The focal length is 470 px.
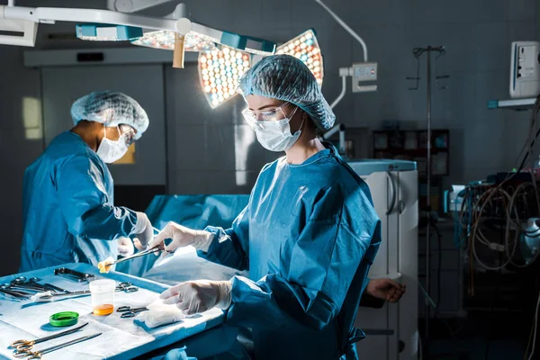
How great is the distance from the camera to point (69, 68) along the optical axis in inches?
162

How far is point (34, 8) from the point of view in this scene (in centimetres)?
153

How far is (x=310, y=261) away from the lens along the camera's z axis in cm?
120

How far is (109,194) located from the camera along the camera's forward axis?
7.43 feet

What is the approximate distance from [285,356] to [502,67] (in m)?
3.46

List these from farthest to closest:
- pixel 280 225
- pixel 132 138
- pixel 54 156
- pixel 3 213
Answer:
pixel 3 213
pixel 132 138
pixel 54 156
pixel 280 225

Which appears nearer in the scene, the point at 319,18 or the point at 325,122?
the point at 325,122

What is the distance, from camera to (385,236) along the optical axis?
239 cm

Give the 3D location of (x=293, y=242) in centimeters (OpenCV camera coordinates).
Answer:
(7, 17, 131)

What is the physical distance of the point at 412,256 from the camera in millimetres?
2434

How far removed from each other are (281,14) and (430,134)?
5.28 ft

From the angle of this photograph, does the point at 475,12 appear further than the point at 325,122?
Yes

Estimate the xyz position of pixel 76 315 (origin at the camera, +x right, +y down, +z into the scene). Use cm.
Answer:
(-52, 37, 128)

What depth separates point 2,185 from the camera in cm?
423

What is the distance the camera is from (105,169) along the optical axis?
2.21m

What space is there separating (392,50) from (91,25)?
9.74ft

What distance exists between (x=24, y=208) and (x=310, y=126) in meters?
1.45

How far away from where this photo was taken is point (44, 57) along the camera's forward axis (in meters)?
4.06

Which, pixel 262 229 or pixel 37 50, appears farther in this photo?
pixel 37 50

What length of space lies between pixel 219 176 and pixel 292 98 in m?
2.78

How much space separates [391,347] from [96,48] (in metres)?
3.35

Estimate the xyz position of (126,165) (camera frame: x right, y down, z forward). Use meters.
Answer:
(-1.27, -0.13, 4.16)

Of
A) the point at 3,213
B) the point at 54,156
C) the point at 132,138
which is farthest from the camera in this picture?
the point at 3,213
